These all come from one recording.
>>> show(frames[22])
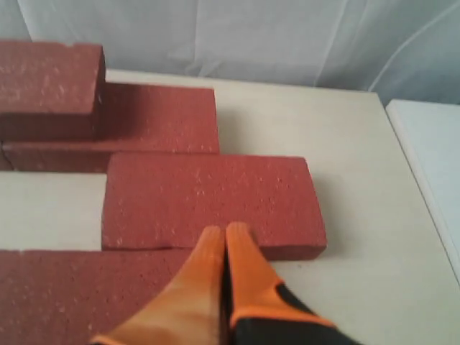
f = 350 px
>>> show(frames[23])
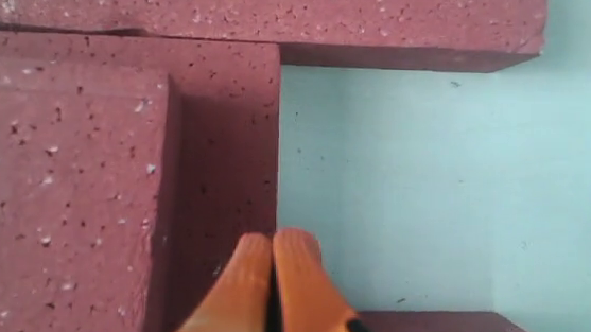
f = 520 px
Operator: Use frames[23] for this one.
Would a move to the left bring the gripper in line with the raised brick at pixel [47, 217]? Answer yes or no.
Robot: yes
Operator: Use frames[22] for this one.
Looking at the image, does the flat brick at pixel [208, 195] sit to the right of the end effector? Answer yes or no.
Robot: no
